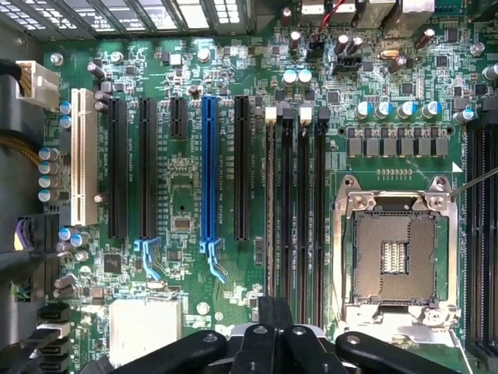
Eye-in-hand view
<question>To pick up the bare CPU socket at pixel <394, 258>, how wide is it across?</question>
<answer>roughly 0.05 m</answer>
